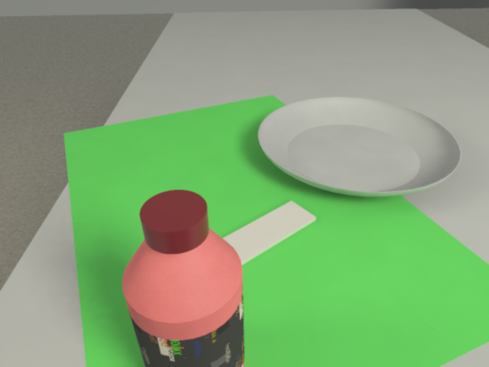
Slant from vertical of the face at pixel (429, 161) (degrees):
65
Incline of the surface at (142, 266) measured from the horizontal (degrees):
57
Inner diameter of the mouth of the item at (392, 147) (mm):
221
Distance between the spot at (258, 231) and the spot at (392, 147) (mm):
222
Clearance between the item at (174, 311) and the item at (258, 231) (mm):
62
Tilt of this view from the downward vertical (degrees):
55
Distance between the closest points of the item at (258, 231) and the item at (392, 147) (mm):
22
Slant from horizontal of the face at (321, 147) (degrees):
0
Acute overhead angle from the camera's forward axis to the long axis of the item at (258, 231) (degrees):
52
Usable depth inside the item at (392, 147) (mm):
25
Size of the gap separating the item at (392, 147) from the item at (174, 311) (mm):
164
